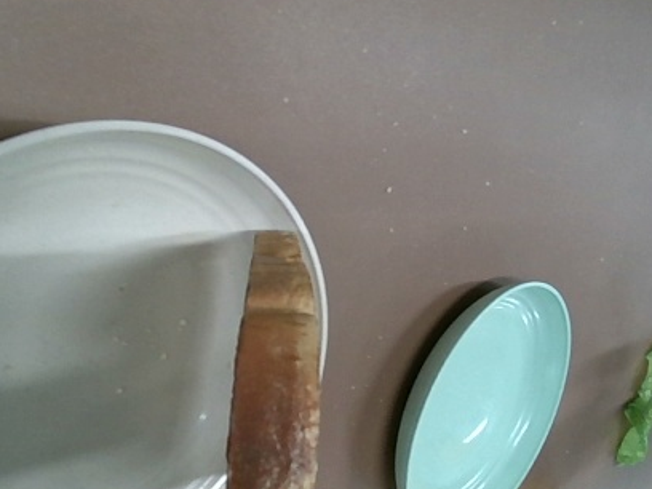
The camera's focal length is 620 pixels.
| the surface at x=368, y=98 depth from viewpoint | 31.7 cm |
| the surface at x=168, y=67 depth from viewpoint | 23.8 cm |
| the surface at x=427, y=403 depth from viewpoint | 37.6 cm |
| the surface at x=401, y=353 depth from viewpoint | 39.0 cm |
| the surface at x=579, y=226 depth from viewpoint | 53.1 cm |
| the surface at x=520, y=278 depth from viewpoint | 47.9 cm |
